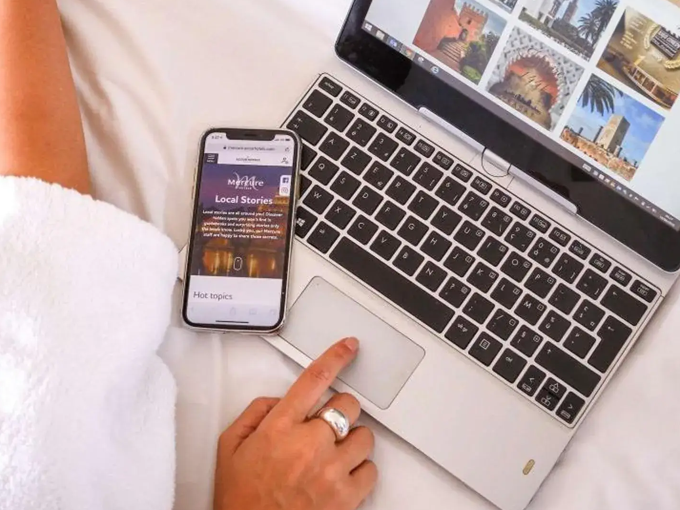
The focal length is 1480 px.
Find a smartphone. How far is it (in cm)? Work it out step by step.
Location: (241, 229)
Edges: (229, 328), (253, 129)
Size in pixels = sqrt((253 - 229)^2 + (328 - 129)^2) = 200 px
Real size ≈ 13.5 cm
Distance = focal length * real size / size in pixels = 1480 * 13.5 / 200 = 99.9 cm
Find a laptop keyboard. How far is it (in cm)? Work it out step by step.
Location: (461, 254)
Edges: (286, 125), (613, 362)
Size in pixels = sqrt((613 - 286)^2 + (362 - 125)^2) = 404 px
Real size ≈ 27.0 cm
Distance = focal length * real size / size in pixels = 1480 * 27.0 / 404 = 98.9 cm
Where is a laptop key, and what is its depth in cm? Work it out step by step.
Location: (392, 285)
Edges: (334, 246), (447, 322)
Size in pixels = sqrt((447 - 334)^2 + (322 - 246)^2) = 136 px
Real size ≈ 9.1 cm
Distance = focal length * real size / size in pixels = 1480 * 9.1 / 136 = 99.0 cm
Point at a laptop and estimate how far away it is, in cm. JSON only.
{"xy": [510, 163], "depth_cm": 100.5}
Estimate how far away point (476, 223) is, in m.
1.001
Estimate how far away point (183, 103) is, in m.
1.044
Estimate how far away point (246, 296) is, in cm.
98.3
